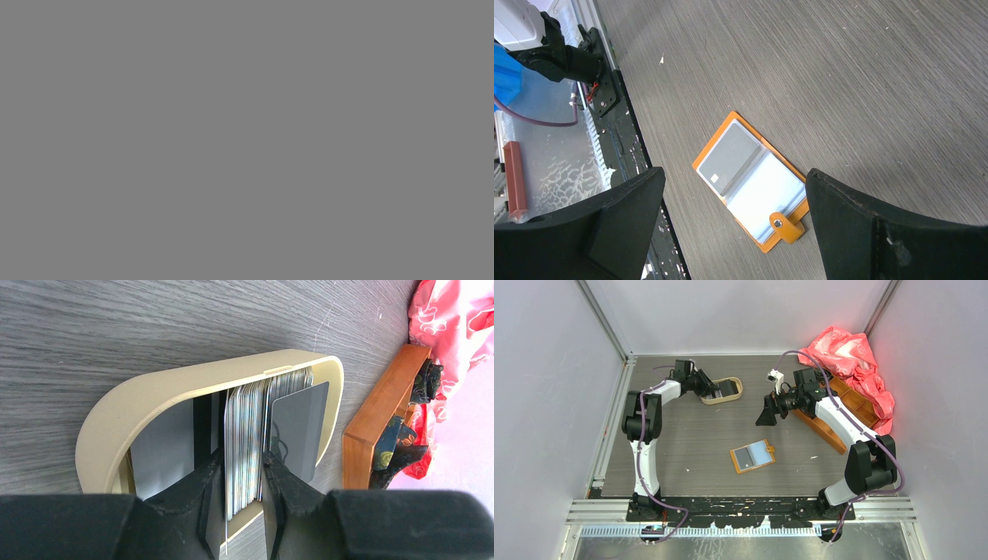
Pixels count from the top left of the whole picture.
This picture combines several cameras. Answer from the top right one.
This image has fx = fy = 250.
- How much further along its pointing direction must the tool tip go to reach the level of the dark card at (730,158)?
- I'd say 115 mm.
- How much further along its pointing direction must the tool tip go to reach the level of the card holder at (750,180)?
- I'd say 84 mm.
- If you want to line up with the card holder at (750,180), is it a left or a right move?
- Confirmed: right.
